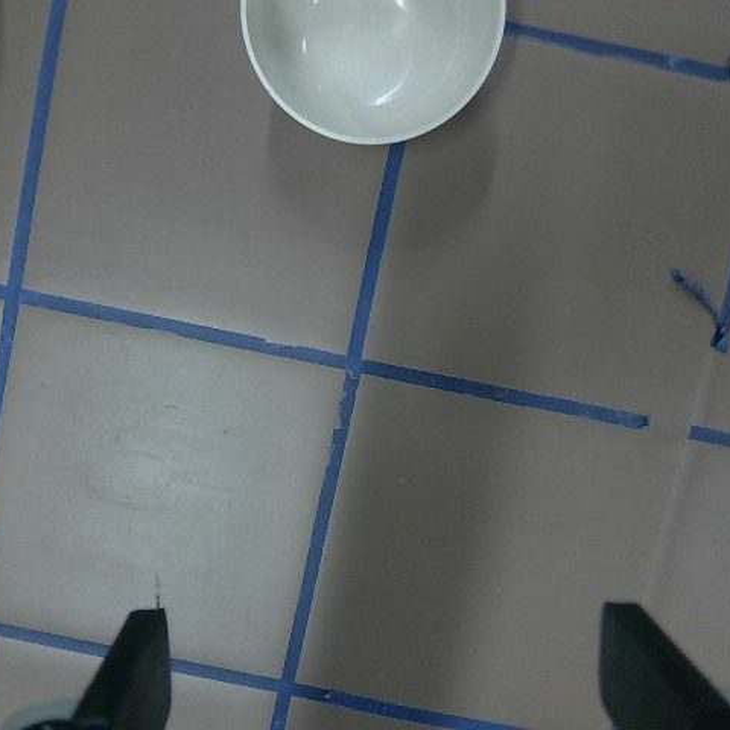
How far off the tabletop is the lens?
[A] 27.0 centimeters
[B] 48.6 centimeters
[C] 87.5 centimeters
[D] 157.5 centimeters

B

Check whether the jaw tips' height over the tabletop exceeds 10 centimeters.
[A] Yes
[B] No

A

